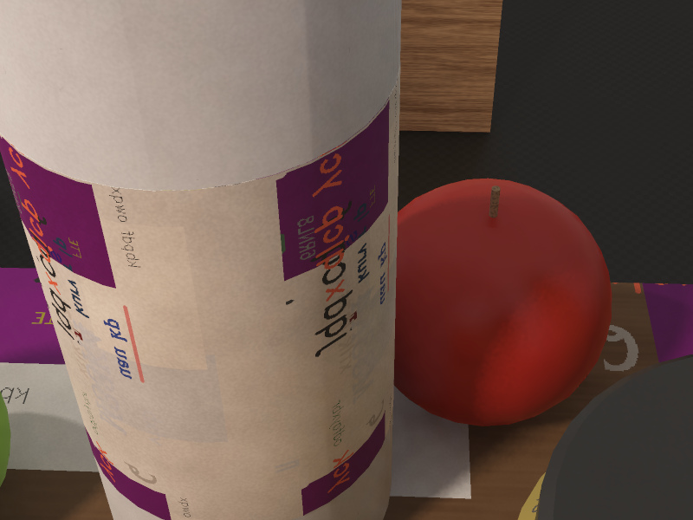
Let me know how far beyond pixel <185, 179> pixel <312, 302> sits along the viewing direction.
3.3 cm.
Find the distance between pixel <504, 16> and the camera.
200.1 cm.
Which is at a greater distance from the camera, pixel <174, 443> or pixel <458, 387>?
Pixel <458, 387>.
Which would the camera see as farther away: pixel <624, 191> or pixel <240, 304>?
Pixel <624, 191>.
